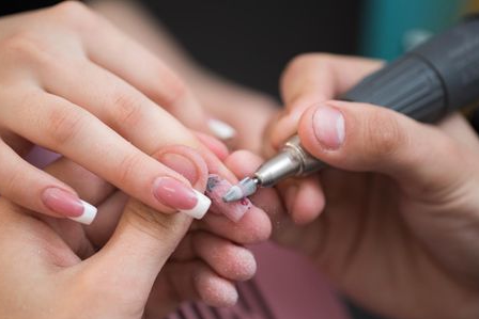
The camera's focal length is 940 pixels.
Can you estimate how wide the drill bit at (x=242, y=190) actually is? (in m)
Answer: 0.004 meters
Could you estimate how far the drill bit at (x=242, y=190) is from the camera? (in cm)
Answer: 25.2 centimeters
